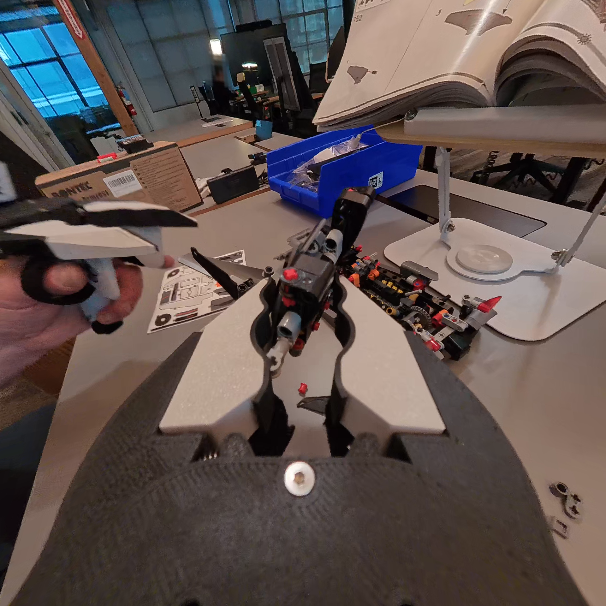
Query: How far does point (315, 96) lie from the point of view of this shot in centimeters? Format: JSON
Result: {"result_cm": 333.4}
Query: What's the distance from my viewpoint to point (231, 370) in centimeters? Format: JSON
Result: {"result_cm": 7.7}
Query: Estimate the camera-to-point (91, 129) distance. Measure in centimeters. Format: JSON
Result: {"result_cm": 477.4}
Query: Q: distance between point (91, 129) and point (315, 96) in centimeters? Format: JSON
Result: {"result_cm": 441.6}
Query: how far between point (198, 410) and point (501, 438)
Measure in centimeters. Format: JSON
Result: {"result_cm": 7.5}
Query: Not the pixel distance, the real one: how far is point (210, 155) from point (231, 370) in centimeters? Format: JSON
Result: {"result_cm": 137.5}
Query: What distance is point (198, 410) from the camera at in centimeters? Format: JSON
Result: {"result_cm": 6.6}
